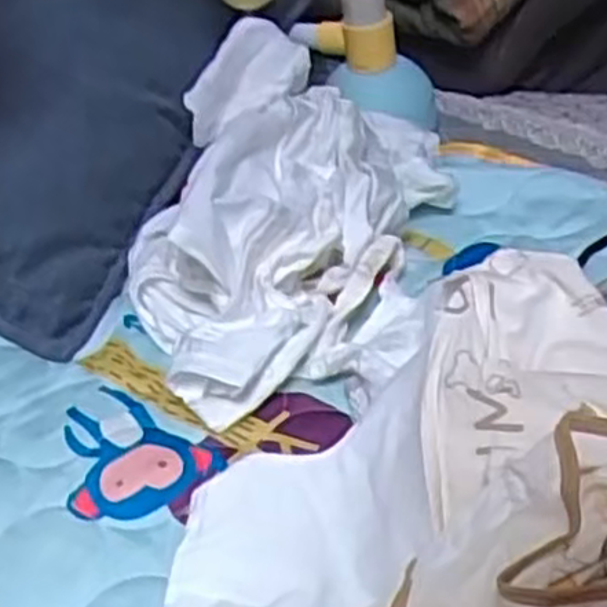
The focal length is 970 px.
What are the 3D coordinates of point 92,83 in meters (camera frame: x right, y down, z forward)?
(-0.150, -0.156, 0.712)

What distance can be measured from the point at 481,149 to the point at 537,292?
0.254 meters

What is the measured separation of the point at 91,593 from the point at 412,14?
0.579 metres

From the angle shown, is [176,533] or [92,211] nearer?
[176,533]

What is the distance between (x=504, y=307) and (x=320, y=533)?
6.38 inches

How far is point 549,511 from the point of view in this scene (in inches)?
16.69

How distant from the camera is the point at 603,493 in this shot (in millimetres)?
424

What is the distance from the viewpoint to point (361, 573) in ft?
1.593

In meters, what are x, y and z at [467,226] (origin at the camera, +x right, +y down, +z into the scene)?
(0.122, -0.057, 0.727)

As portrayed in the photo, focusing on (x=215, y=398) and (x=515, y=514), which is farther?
(x=215, y=398)

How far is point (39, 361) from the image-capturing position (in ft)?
2.134

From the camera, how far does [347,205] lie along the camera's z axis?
2.084 feet

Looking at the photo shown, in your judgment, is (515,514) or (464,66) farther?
(464,66)

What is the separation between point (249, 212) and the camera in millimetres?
599

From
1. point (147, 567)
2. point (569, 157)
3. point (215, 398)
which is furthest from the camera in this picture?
point (569, 157)

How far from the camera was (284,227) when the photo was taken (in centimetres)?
61.2

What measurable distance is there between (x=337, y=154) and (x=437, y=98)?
0.218m

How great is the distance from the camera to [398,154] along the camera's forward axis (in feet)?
2.325

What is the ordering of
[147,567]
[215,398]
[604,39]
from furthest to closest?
[604,39] → [215,398] → [147,567]

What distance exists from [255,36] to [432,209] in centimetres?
17.9

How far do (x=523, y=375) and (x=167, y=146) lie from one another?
14.04 inches

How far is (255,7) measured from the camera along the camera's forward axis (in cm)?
71.3

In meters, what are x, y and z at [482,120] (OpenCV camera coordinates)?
(0.156, -0.159, 0.854)
